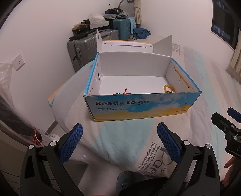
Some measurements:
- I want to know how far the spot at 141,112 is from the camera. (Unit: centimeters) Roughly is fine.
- 26cm
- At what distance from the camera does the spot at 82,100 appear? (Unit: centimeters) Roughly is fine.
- 34cm
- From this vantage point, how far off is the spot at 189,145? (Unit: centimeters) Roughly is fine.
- 6cm
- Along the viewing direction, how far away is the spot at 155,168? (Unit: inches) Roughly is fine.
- 8in
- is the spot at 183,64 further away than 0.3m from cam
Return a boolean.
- true
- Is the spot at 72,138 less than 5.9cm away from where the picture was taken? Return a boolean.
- false
